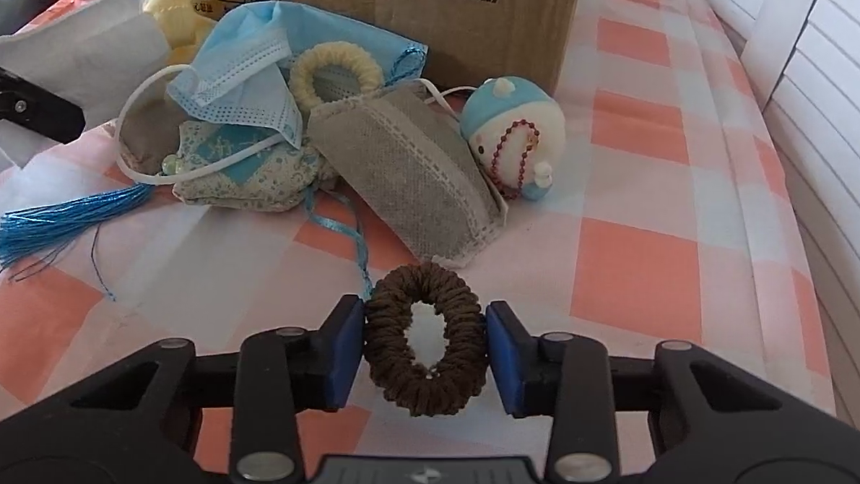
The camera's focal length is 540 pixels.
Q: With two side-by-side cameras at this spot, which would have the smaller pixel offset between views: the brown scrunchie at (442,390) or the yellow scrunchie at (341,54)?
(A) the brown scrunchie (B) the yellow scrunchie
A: B
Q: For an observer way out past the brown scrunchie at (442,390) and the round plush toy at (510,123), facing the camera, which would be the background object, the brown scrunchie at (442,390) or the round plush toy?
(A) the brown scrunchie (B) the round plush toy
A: A
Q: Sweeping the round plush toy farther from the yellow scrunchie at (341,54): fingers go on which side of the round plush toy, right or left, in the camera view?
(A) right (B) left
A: B
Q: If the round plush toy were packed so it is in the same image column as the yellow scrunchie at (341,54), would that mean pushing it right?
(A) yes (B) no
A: B
